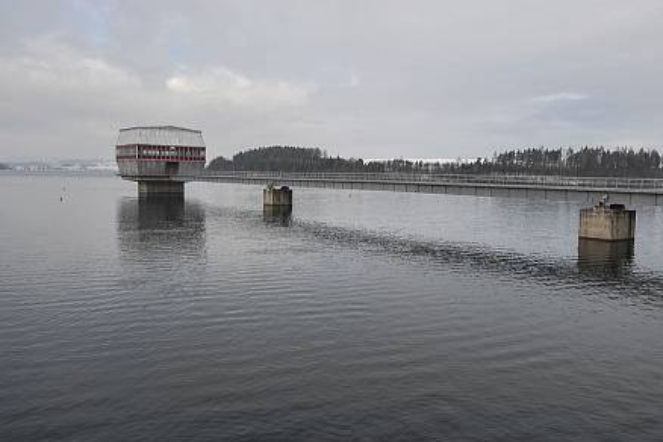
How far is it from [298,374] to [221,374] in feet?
9.17

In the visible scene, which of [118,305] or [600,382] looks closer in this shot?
[600,382]

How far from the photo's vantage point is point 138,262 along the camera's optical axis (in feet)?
152

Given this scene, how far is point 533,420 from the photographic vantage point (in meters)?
16.6

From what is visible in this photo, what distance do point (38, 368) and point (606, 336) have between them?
79.3 ft

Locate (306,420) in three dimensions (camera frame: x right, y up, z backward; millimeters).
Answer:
(-693, -5901, -16689)

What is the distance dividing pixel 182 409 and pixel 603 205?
52208mm

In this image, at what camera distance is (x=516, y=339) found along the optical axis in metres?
25.2

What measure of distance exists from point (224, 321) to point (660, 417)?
19.2m

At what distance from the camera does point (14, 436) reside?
1589 centimetres

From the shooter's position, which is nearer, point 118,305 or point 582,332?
point 582,332

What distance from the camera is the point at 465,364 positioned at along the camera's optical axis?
71.8ft

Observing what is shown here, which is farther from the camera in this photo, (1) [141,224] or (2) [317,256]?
(1) [141,224]

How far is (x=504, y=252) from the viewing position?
5376 centimetres

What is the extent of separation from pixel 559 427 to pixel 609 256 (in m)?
39.6

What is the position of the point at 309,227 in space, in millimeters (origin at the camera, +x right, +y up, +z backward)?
(-2773, -990, -75651)

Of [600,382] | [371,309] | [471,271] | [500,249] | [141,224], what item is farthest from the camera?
[141,224]

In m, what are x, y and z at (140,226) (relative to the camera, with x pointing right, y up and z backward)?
(-25.60, -0.77, -76.88)

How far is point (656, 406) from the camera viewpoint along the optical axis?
1765 centimetres

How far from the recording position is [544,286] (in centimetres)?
3749

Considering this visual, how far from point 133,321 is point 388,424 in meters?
16.4

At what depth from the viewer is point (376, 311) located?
30537 mm

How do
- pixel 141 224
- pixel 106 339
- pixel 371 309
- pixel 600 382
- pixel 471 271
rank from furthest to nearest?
pixel 141 224
pixel 471 271
pixel 371 309
pixel 106 339
pixel 600 382
